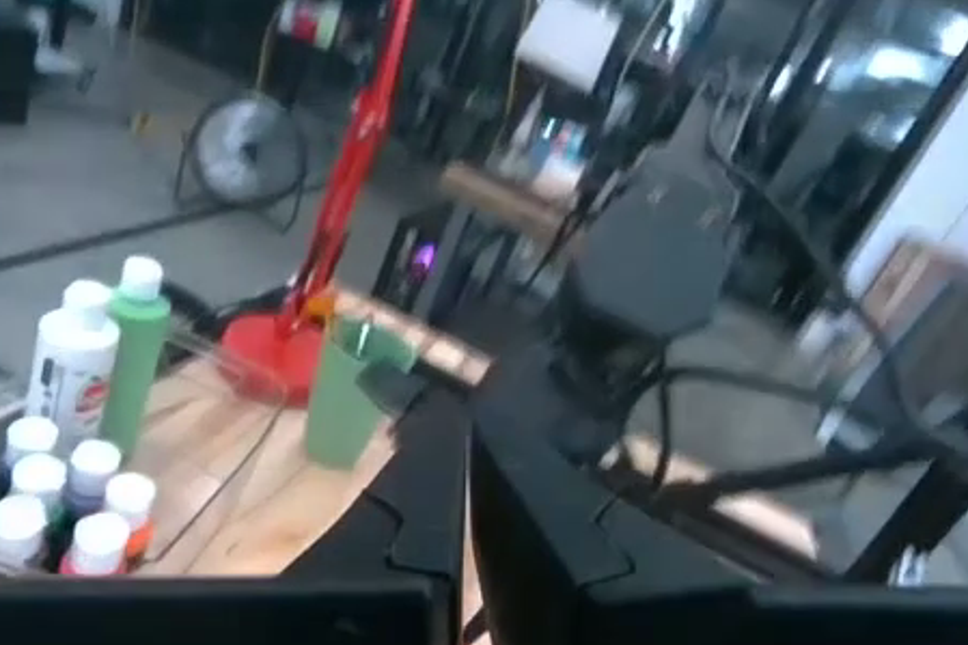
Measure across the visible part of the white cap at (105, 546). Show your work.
Real size ≈ 2.6 cm
Endpoints: (74, 538), (124, 551)
Apparent size = sqrt((124 - 74)^2 + (551 - 538)^2) = 52 px
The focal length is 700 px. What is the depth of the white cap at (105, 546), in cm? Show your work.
Distance = focal length * real size / apparent size = 700 * 2.6 / 52 = 35.0 cm
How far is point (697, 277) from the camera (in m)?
0.29
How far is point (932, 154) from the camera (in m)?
3.51
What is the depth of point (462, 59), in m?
3.99
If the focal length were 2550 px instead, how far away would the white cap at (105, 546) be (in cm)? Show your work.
Distance = focal length * real size / apparent size = 2550 * 2.6 / 52 = 127.5 cm
